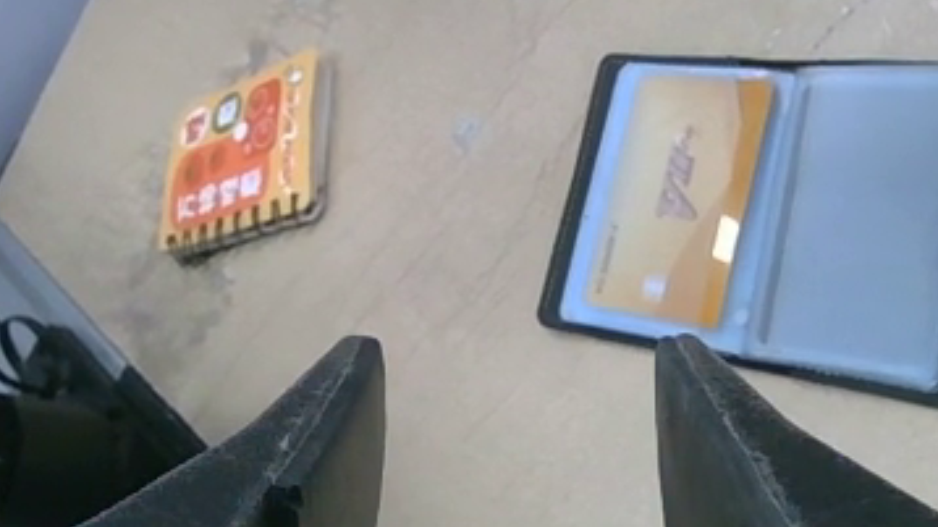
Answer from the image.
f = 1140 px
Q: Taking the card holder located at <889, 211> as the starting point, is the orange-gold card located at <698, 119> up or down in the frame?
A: Up.
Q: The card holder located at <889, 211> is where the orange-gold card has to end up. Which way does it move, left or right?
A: Right.
